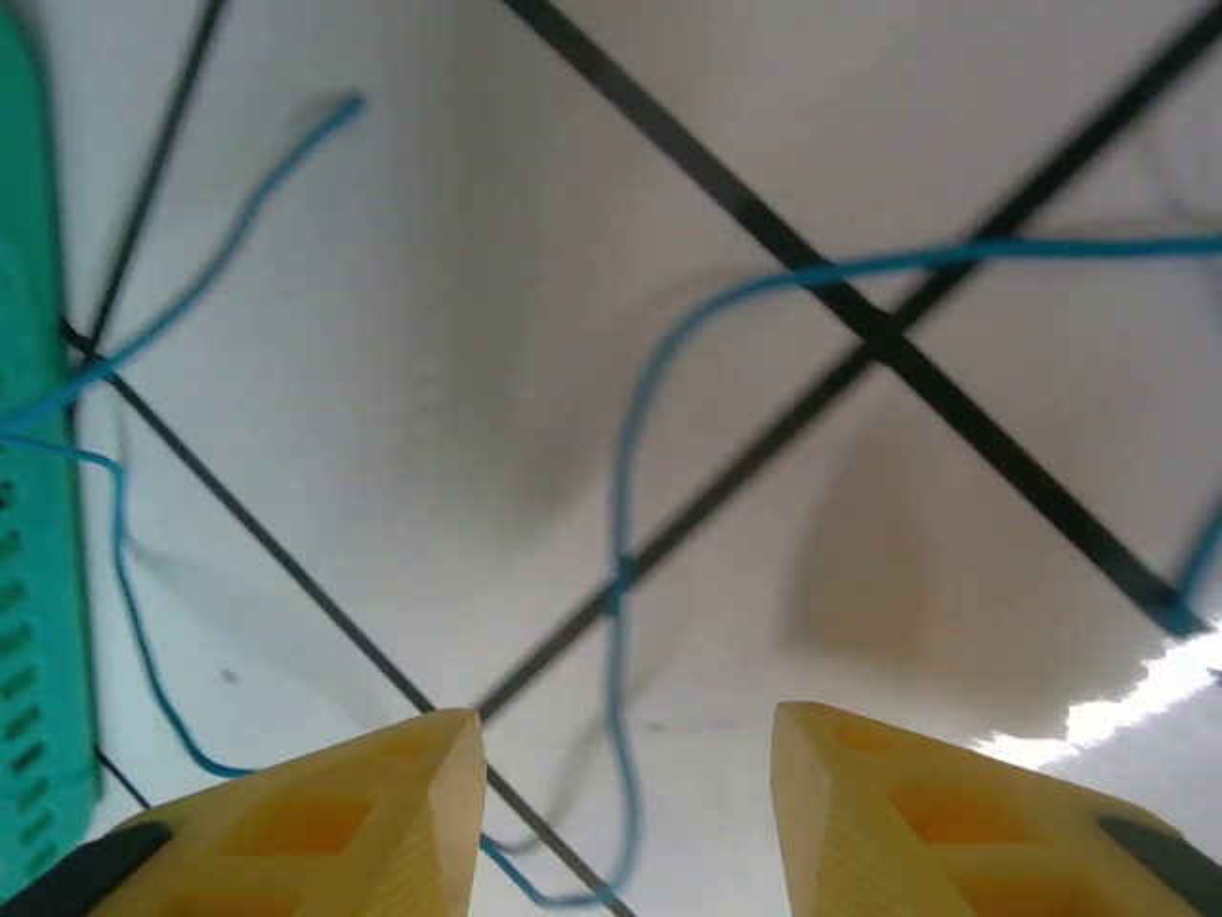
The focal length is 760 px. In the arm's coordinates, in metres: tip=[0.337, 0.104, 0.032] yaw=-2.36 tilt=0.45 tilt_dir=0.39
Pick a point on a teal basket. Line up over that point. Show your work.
Teal basket: at (48, 772)
Where the gripper would land: (683, 661)
Error right in the picture ~ -0.141 m
Error up in the picture ~ -0.050 m
Picture right, in the arm's axes = (cos(yaw), sin(yaw)) = (cos(-2.36), sin(-2.36)) = (-0.710, -0.704)
Picture up, in the arm's axes = (-sin(yaw), cos(yaw)) = (0.704, -0.710)
Move = error right * picture right + error up * picture up = -0.141 * (-0.710, -0.704) + (-0.050) * (0.704, -0.710) = (0.065, 0.135) m
New position = tip + move = (0.337, 0.104) + (0.065, 0.135) = (0.402, 0.239) m
Length of the move = sqrt(0.065**2 + 0.135**2) = 0.150 m
Lined up to begin with (within 0.02 m)? 0.150 >= 0.02, so no
